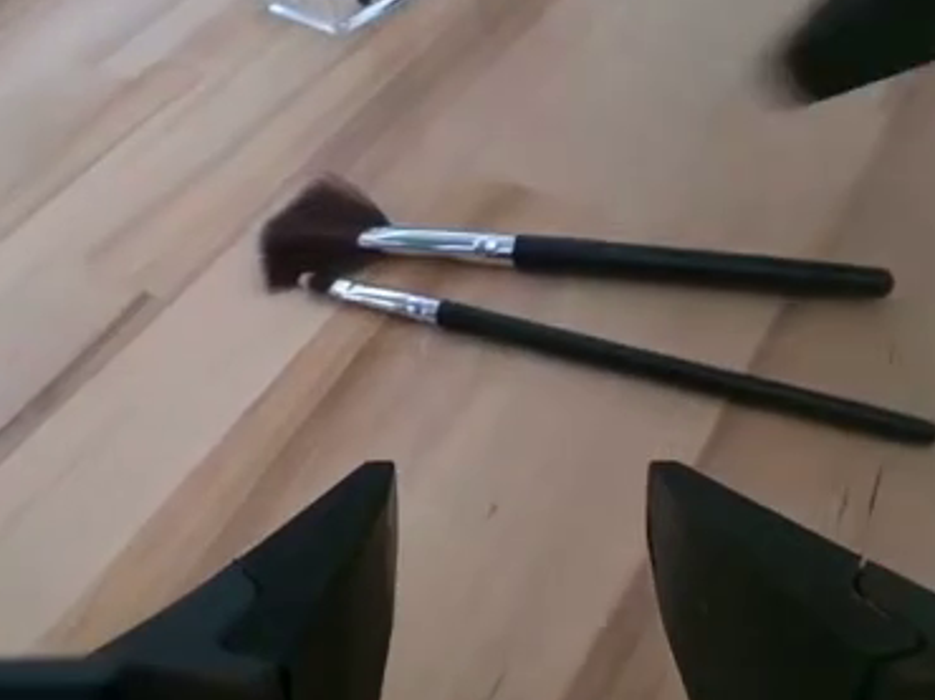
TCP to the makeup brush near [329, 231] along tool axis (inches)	4.7
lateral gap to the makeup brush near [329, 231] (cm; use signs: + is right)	-4.3
